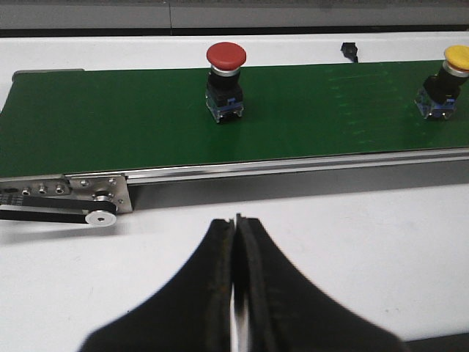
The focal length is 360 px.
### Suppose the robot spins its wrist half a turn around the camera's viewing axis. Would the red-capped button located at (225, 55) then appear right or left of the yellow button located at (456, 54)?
right

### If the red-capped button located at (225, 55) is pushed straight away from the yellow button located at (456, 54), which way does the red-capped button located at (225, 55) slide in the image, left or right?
left

